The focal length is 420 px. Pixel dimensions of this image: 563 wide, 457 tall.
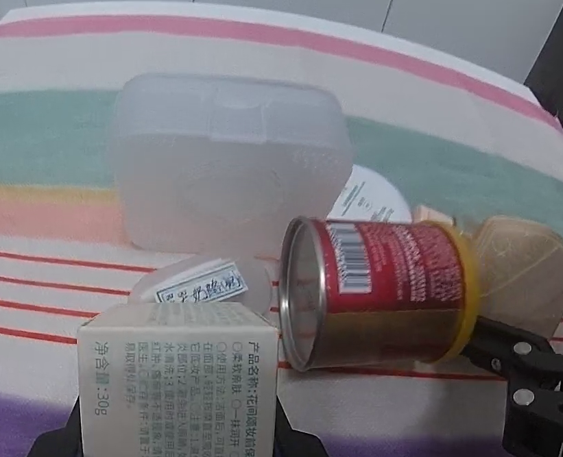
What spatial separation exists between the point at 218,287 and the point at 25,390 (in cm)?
8.6

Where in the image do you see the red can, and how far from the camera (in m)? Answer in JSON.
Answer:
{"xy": [377, 302], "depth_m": 0.129}

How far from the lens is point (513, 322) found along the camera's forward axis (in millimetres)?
153

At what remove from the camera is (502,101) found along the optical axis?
1.162 feet

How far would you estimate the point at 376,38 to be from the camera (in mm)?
359

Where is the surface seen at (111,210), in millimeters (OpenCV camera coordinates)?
(-79, -10, 187)

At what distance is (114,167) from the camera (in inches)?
5.19

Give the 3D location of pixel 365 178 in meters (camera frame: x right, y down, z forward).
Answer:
(0.044, -0.026, 0.213)

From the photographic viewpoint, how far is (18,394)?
0.420 ft

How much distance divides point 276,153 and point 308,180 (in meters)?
0.017

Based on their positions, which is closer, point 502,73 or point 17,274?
point 17,274

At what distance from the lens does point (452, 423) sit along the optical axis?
163 millimetres

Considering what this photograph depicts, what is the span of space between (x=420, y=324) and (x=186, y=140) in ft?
0.311

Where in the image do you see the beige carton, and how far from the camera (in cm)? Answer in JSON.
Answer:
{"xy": [178, 418], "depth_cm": 7.9}

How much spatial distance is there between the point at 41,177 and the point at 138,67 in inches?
4.44

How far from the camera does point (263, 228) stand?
164 millimetres

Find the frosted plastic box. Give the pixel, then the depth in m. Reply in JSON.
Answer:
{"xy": [233, 165], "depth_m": 0.131}

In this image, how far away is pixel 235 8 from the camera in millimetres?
341

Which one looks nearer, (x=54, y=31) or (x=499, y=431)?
(x=499, y=431)

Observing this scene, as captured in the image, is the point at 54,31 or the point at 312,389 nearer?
the point at 312,389
